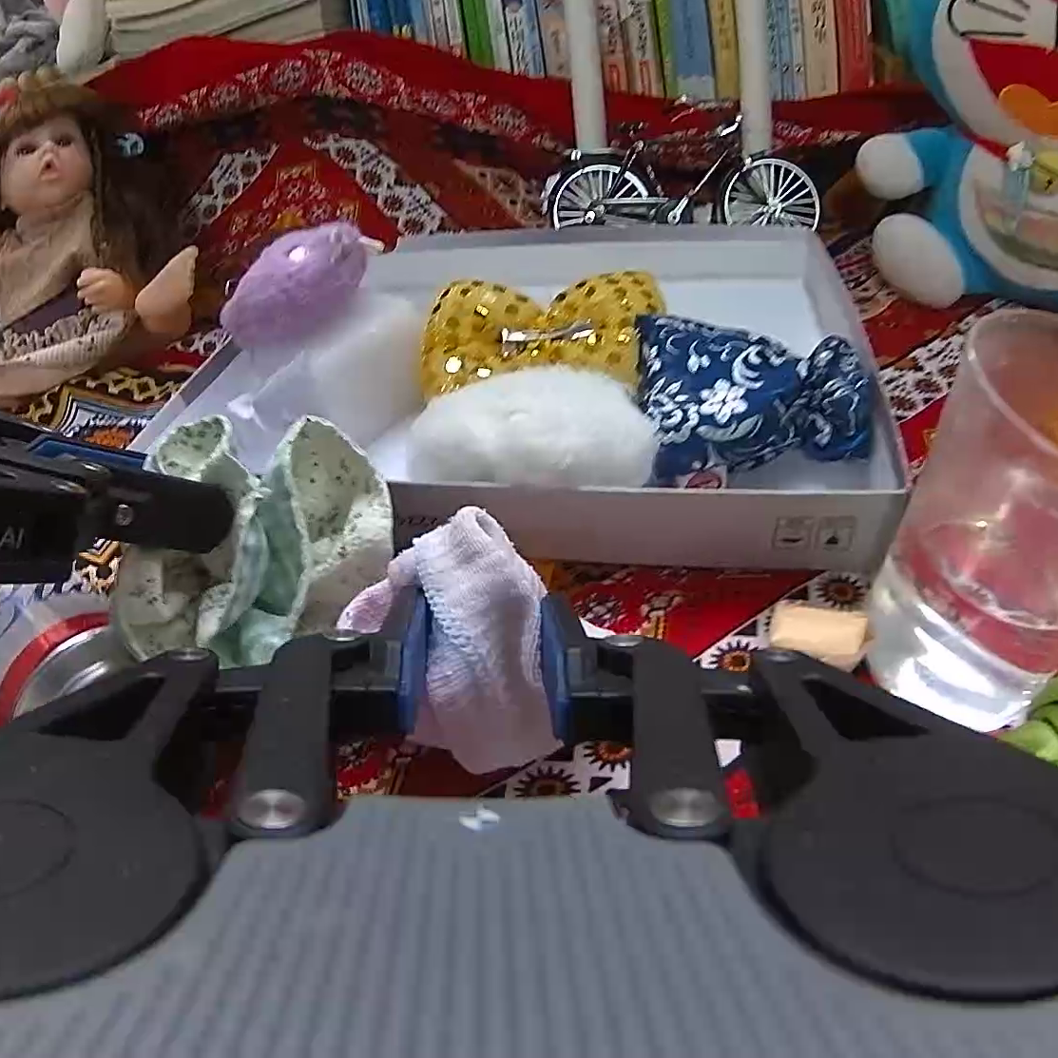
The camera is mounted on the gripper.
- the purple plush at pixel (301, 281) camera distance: 281 mm
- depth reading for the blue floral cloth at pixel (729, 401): 242 mm
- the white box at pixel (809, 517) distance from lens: 201 mm
